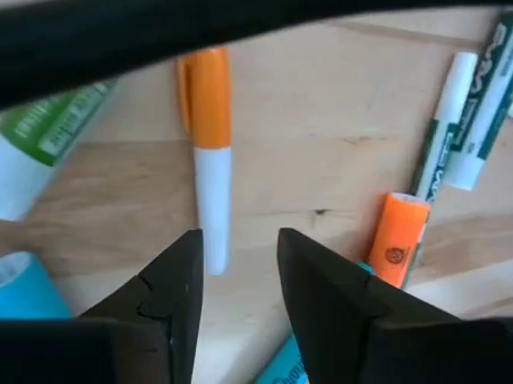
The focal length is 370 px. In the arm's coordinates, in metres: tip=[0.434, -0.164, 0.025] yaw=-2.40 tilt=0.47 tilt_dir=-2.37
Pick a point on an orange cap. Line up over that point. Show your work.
Orange cap: at (208, 142)
Spot straight below the gripper: (213, 221)
Offset right in the image ≈ -0.001 m
Offset up in the image ≈ 0.028 m
Image right, in the arm's axes = (cos(yaw), sin(yaw)) = (cos(-2.40), sin(-2.40)) = (-0.737, -0.675)
Image up, in the arm's axes = (-sin(yaw), cos(yaw)) = (0.675, -0.737)
Move = offset right · image right + offset up · image up = -0.001 · (-0.737, -0.675) + 0.028 · (0.675, -0.737) = (0.020, -0.020) m
Goal = tip + move = (0.434, -0.164) + (0.020, -0.020) = (0.454, -0.184) m
Length of the move = √(0.020² + (-0.020)²) = 0.028 m
Lined up before the move (within 0.02 m)? 0.028 ≥ 0.02, so no
